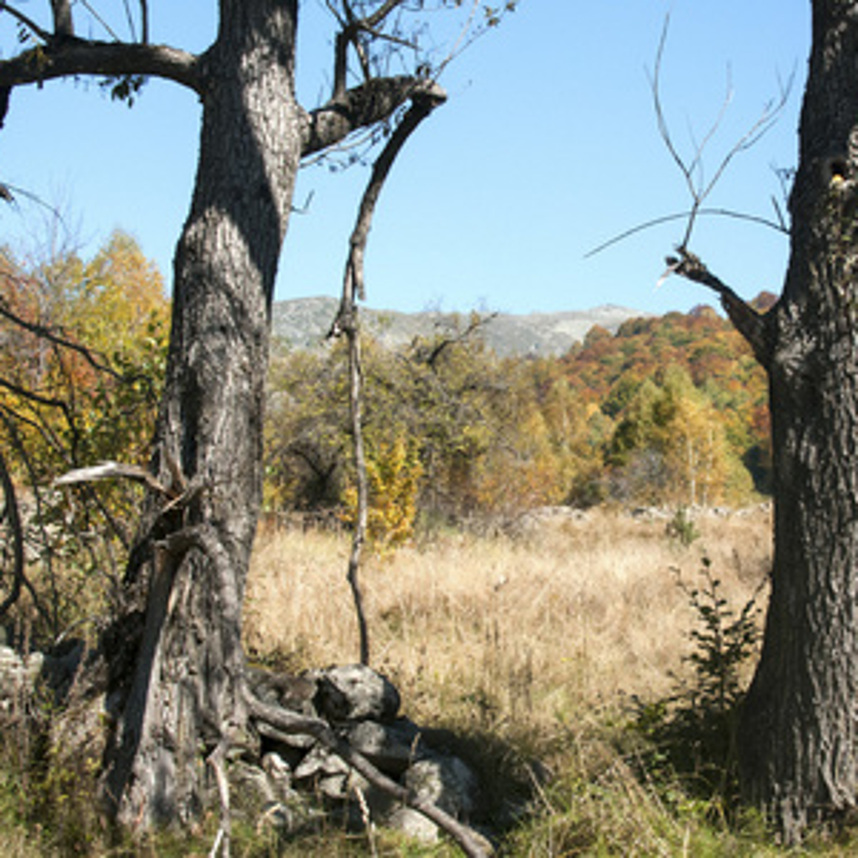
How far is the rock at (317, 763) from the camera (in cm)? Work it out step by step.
Edges: (292, 775), (349, 768)
True size ≈ 30.1 cm
Size in the image = sqrt((349 - 292)^2 + (775 - 768)^2) = 57 px
Focal length ≈ 960 px
Depth = focal length * true size / size in the image = 960 * 30.1 / 57 = 506.9 cm
